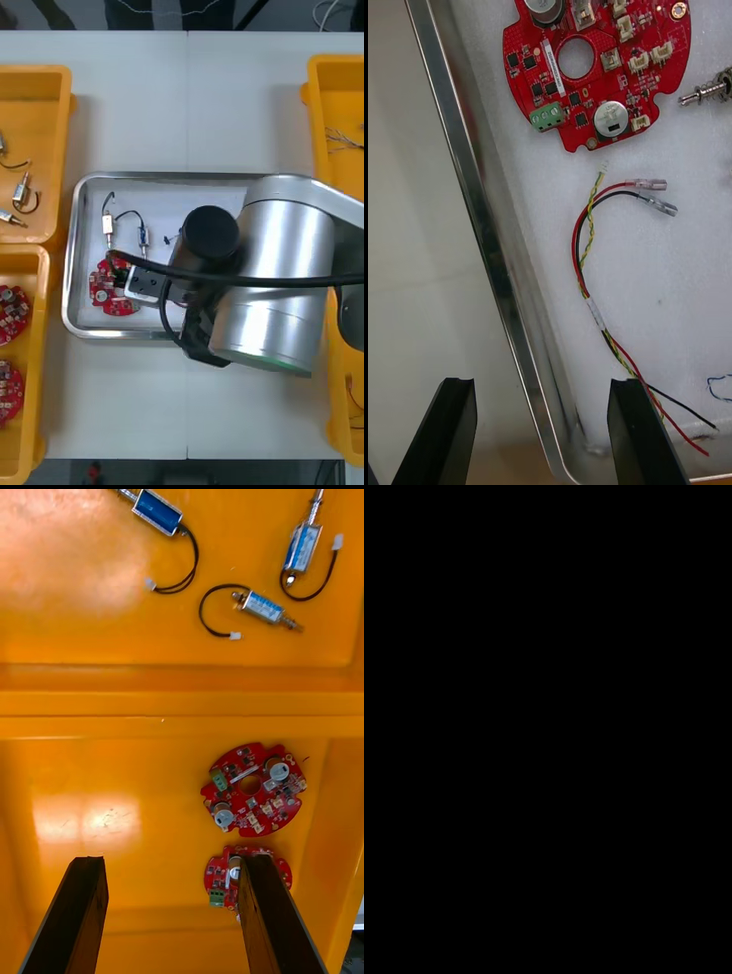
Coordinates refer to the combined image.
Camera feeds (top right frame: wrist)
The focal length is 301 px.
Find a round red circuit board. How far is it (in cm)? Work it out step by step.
Location: (595, 67)
Opposite edges: (506, 76), (683, 76)
Span in the image = 683 - 506 = 177 px
Real span ≈ 8.8 cm
Distance from the camera = focal length · real span / span in the image = 301 · 8.8 / 177 = 15.0 cm
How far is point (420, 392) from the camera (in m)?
0.22
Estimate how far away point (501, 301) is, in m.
0.16
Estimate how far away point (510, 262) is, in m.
0.16
